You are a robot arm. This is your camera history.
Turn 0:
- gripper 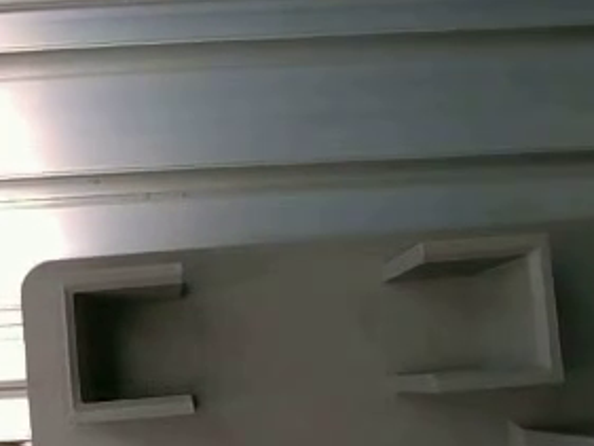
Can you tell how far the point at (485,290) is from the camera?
25.0 cm
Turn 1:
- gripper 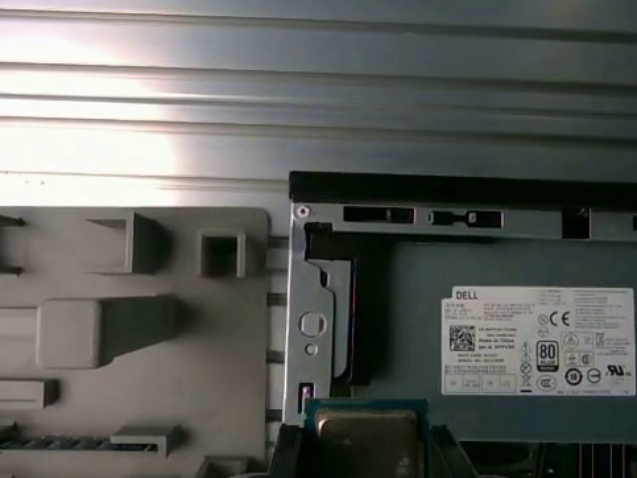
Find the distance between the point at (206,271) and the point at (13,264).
14.5 cm
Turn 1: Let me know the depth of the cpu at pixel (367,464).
15.2 cm
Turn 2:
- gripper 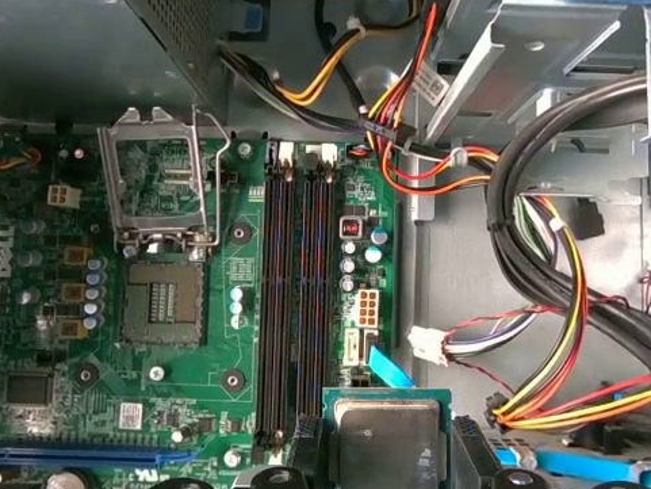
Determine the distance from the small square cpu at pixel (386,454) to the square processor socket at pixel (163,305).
15.9 cm
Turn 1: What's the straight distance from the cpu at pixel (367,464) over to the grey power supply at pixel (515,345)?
8.5 cm
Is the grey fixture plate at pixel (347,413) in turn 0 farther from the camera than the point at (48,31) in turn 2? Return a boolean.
true
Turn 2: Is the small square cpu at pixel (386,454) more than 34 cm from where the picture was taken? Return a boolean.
false
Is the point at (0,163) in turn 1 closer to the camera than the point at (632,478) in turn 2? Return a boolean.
false
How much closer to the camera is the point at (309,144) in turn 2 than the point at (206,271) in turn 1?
4.9 cm
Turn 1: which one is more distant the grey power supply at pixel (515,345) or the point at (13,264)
the point at (13,264)
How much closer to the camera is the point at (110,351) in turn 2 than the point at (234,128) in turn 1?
10.0 cm
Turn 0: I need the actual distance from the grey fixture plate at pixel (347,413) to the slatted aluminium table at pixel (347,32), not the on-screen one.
11.8 cm
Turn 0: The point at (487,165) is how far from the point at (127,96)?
11.3 cm
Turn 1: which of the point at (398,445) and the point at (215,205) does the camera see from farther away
the point at (215,205)
